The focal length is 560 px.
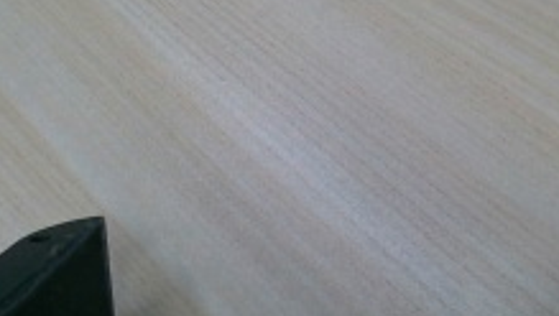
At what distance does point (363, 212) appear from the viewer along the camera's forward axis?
10.7 cm

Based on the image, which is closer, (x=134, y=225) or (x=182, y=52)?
(x=134, y=225)

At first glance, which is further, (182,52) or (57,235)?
(182,52)

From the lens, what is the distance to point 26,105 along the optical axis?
0.125 m

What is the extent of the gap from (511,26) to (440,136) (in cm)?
3.7

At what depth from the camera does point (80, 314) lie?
0.249ft

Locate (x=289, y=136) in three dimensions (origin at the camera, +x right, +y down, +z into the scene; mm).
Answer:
(2, -4, 117)

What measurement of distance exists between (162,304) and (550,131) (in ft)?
0.282

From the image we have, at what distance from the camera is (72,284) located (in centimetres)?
7.4

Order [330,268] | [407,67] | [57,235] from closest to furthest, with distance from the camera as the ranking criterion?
[57,235] < [330,268] < [407,67]

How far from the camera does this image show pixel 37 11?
0.139 metres

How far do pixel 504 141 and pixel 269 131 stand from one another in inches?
1.94

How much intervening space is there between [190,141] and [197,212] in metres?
0.017

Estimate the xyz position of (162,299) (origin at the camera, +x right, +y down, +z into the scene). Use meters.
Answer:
(-0.021, 0.026, 0.100)

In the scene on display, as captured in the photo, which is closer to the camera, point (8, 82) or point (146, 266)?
point (146, 266)

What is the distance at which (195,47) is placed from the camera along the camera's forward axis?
0.132m

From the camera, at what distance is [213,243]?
0.345 ft

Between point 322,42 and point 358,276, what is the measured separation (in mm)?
57

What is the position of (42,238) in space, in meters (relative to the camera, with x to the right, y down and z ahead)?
(-0.033, 0.011, 0.078)

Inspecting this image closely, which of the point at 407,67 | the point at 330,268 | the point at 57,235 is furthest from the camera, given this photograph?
the point at 407,67

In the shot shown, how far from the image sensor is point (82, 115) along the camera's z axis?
12.2 cm

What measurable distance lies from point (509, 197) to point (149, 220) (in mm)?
71

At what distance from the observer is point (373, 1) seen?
0.137 meters
